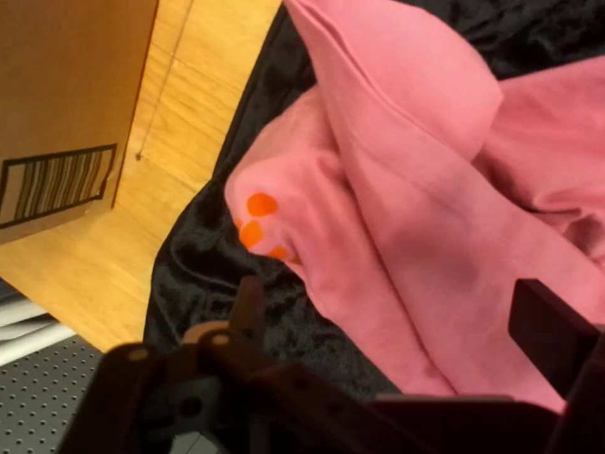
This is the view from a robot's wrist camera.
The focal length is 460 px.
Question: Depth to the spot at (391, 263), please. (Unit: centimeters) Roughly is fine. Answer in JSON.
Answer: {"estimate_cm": 18}

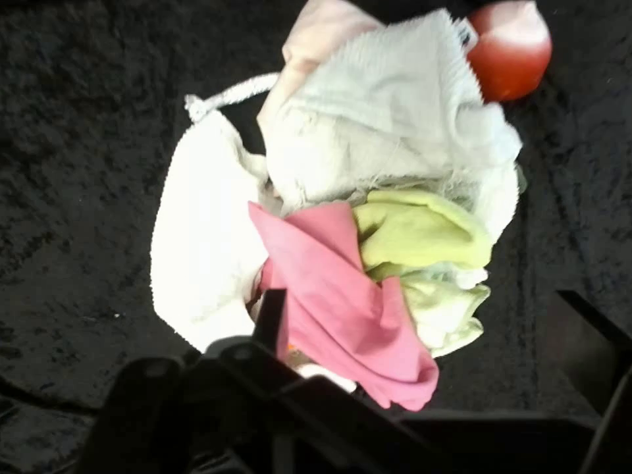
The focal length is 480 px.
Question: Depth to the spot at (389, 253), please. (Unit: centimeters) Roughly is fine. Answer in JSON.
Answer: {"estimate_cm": 35}

